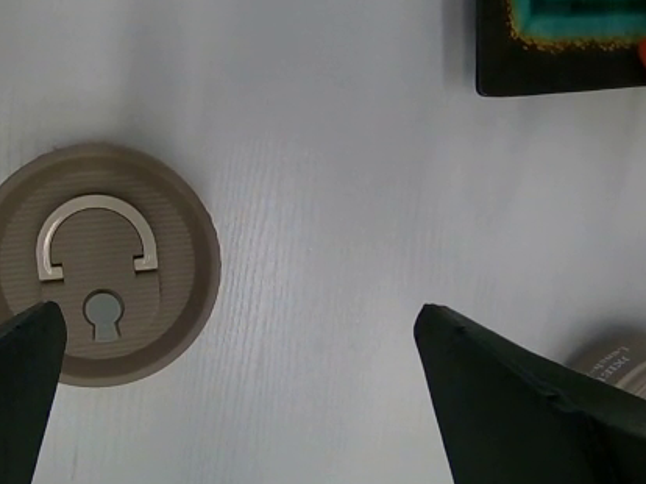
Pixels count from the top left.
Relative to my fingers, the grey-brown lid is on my left.
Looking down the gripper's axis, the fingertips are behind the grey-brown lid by 4 inches.
